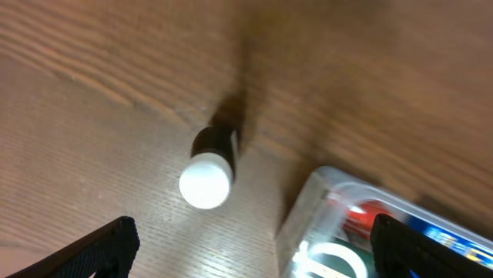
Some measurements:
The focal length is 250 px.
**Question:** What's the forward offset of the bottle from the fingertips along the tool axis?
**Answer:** 5.0 cm

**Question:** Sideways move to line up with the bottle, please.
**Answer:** left by 2.1 cm

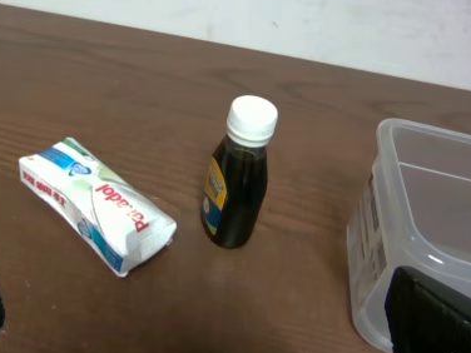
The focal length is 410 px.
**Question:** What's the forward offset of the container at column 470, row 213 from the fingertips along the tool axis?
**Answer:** 18.1 cm

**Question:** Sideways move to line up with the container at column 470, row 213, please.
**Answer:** right by 21.6 cm

